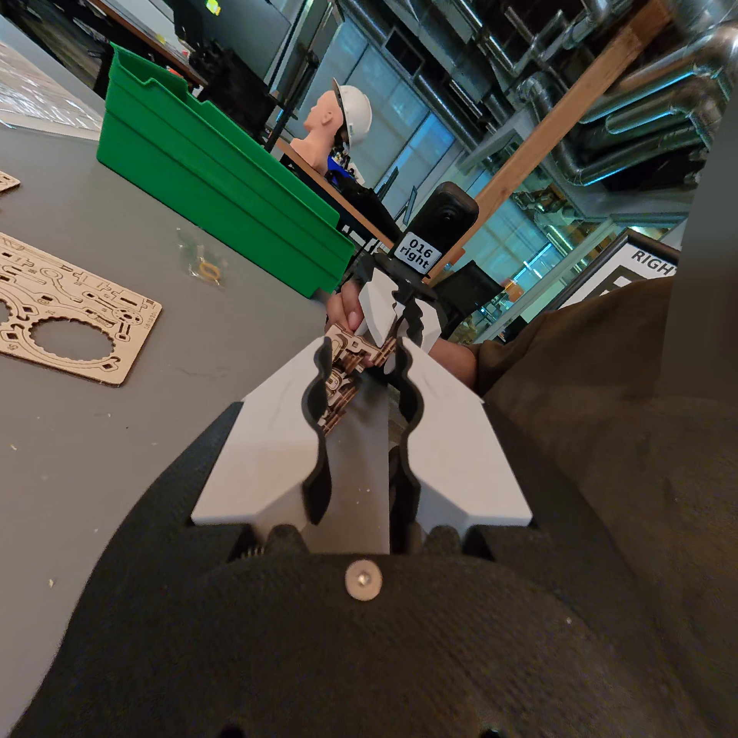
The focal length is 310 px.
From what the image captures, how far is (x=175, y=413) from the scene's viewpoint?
0.582 feet

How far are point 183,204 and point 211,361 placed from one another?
246 millimetres

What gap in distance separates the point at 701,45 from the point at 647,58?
2.716 feet

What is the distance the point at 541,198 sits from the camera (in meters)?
4.74

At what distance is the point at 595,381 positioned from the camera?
255mm

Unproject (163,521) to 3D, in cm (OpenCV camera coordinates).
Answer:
(-4.1, 3.1, 6.2)

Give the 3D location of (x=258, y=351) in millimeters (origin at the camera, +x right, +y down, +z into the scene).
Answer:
(-98, -15, 273)

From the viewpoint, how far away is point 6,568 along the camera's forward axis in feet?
0.32

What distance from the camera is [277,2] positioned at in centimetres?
478.3

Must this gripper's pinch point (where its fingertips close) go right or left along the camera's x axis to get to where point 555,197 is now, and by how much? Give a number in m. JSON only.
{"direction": "right", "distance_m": 2.675}

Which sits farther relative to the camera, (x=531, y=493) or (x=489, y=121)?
(x=489, y=121)

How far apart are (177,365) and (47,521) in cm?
10.8

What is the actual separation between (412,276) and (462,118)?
6.21 metres

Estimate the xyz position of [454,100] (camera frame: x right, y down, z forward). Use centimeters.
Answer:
(132.6, -418.9, 482.4)

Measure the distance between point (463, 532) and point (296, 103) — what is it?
1.35 meters

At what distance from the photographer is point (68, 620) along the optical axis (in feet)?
0.33

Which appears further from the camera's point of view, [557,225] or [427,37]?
[557,225]

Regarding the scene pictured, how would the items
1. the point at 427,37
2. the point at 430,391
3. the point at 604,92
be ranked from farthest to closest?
1. the point at 427,37
2. the point at 604,92
3. the point at 430,391

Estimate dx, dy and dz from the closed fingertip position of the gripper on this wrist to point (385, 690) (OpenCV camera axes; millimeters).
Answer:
(2, 56, -113)

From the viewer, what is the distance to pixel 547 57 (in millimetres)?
2732

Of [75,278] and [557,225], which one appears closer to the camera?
[75,278]

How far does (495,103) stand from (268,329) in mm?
5241

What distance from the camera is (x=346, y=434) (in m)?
0.28

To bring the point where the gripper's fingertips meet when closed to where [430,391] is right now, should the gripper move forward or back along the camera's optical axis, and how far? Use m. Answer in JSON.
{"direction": "back", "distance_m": 0.054}

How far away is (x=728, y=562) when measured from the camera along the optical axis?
0.14 meters

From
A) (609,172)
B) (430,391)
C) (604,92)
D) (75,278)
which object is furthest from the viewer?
(609,172)

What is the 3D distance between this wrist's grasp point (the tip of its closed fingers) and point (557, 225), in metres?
5.84
